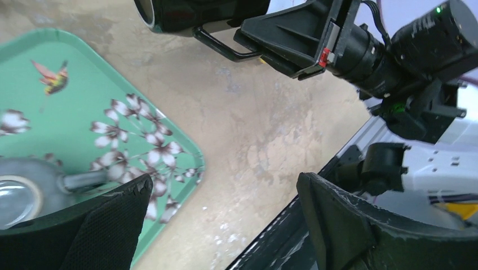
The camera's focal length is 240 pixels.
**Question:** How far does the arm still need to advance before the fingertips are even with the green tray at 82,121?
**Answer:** Still 0.160 m.

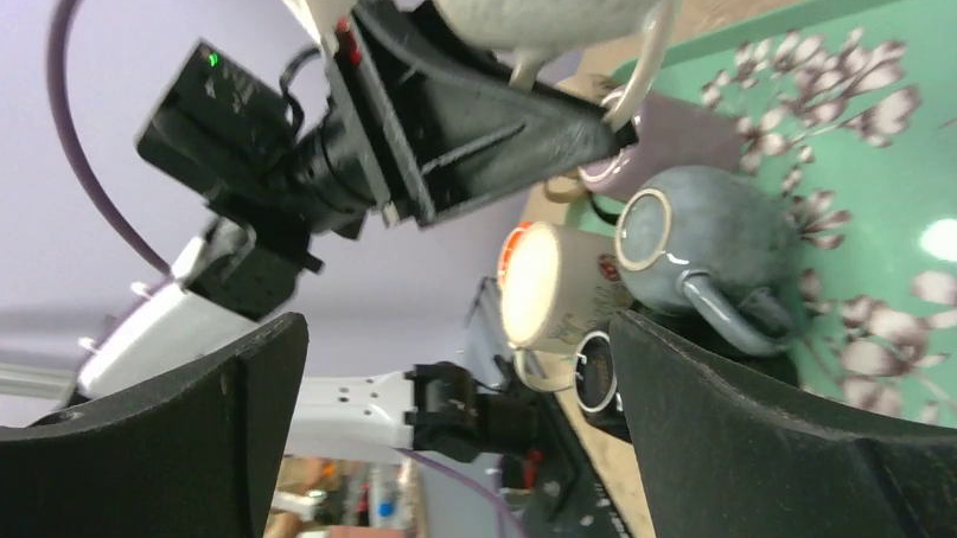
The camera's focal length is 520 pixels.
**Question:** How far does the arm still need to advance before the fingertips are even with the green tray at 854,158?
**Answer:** Still 0.149 m.

